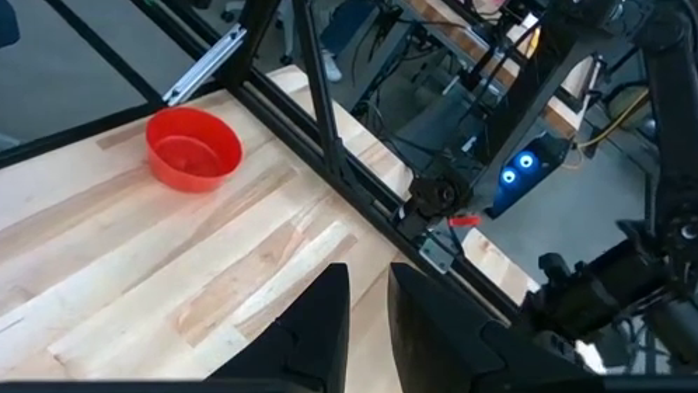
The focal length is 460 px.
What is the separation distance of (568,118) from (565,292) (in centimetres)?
115.1

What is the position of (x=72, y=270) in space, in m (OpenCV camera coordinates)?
(-0.272, 0.072, 0.434)

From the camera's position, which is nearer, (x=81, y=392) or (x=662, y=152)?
(x=81, y=392)

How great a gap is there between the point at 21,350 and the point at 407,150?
187.9cm

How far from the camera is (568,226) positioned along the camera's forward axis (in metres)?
2.878

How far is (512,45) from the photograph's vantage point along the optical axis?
1547mm

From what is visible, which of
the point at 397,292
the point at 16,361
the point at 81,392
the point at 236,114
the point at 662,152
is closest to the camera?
the point at 81,392

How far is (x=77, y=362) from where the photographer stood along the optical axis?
1.268 ft

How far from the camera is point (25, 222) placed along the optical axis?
44.0 cm

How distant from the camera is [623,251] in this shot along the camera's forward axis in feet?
1.554

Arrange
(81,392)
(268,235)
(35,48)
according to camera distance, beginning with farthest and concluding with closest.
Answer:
(35,48) → (268,235) → (81,392)

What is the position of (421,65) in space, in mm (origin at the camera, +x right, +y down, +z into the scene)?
(452, -823, 2914)

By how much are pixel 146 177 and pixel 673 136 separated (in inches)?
22.26

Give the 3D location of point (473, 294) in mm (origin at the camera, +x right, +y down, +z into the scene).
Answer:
(190, 150, 699)

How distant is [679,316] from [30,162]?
68.2 centimetres

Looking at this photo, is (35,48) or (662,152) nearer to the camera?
(662,152)

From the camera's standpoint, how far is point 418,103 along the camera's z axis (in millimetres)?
2682

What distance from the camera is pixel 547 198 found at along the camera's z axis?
298.9 cm

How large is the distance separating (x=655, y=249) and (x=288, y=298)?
391 millimetres

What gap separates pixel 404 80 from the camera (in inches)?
109.55

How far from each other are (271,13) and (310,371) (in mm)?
652

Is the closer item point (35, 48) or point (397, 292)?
point (397, 292)

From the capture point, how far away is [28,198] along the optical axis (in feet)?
1.500
